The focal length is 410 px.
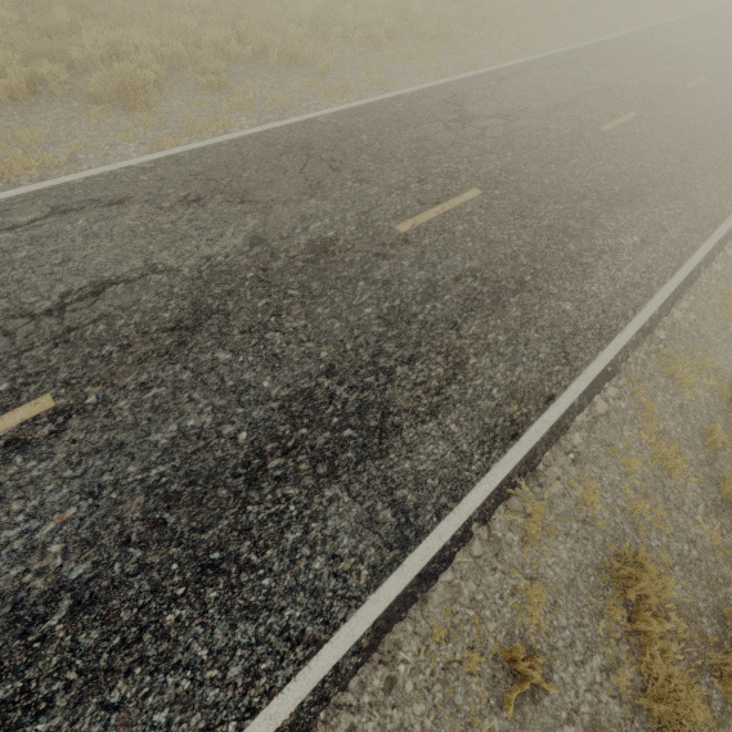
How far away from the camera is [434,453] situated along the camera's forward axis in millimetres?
4810

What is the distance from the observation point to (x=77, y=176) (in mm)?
6262

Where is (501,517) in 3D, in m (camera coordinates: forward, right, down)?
(4.73, 1.54, 1.72)

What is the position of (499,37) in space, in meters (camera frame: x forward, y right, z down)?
(13.10, 4.34, -10.66)

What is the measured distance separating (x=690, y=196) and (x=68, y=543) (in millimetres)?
12619

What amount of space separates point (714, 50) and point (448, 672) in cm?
2333

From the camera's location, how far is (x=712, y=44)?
53.6ft

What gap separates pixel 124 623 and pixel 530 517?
13.6ft

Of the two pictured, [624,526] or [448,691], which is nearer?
[448,691]

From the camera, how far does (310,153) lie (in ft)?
24.7

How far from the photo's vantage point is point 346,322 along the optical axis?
5.51 meters

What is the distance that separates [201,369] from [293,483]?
5.60 ft

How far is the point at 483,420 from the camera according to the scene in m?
5.17

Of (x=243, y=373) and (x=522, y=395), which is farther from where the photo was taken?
(x=522, y=395)

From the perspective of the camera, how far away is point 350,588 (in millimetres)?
3955

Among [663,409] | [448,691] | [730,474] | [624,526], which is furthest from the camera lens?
[663,409]

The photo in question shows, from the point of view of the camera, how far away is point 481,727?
372cm

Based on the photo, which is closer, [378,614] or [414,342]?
[378,614]

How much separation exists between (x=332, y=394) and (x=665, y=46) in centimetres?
1979

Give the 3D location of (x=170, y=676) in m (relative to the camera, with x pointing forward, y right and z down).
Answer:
(3.38, -1.57, 2.49)

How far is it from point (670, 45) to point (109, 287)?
21.2 m

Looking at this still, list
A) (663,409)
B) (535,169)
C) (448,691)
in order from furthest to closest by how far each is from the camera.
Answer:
(535,169), (663,409), (448,691)

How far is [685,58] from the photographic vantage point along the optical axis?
14.7 m
